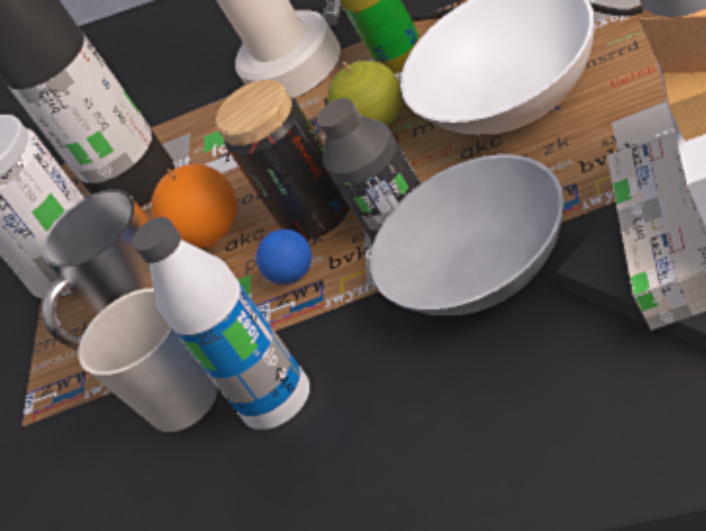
Operator: Quick one: depth of the ball at (284, 257)? Give it in metres. Round it.
Robot: Approx. 1.4 m.
Operator: Quick one: depth of the bowl at (469, 236)? Give it in metres. Round it.
Robot: Approx. 1.3 m.
Operator: Quick one: depth of the point at (547, 53)? Give it in metres. Round it.
Robot: Approx. 1.4 m.
Operator: Quick one: depth of the point at (374, 224)? Give it in metres. Round it.
Robot: Approx. 1.3 m.
